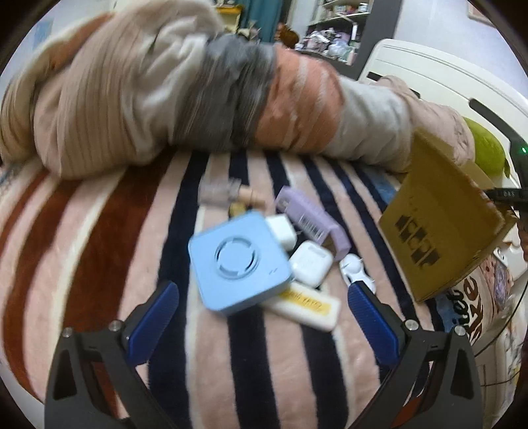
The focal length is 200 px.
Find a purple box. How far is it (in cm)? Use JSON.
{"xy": [310, 221], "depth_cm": 23.5}
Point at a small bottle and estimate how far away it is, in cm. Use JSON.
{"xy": [224, 195], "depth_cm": 26.1}
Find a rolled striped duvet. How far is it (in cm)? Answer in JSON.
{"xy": [198, 99], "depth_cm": 23.1}
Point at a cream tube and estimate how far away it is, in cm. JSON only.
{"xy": [306, 304], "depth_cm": 17.9}
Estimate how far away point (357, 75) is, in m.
1.077
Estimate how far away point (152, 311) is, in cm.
7.7
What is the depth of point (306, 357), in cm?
15.5
